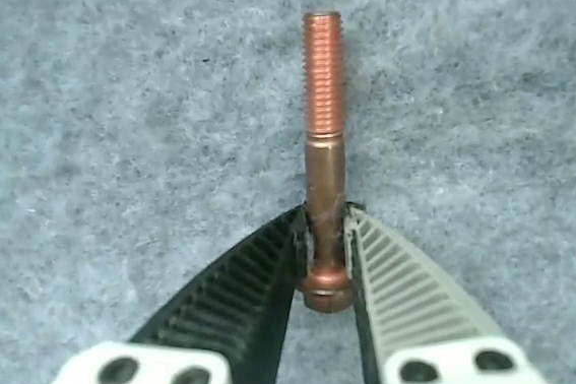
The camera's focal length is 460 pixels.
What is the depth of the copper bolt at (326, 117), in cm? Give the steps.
True span: about 7.5 cm
Edges: (326, 12), (326, 312)
Span in the image = 312 - 12 = 300 px
Distance from the camera = focal length * true span / span in the image = 460 * 7.5 / 300 = 11.5 cm
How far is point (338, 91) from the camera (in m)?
0.109
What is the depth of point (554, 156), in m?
0.117
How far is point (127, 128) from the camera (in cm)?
13.1
